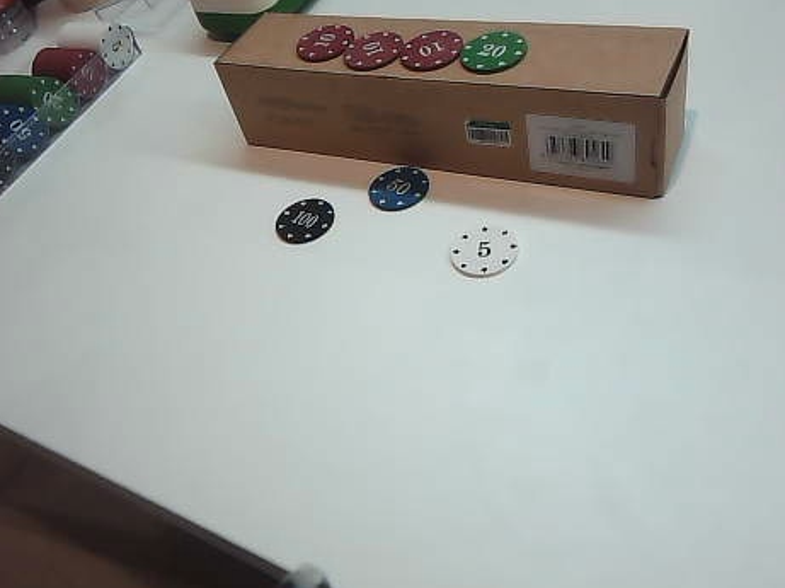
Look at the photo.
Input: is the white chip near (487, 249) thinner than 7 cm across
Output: Yep.
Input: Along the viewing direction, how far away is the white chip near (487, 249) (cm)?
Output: 43.5
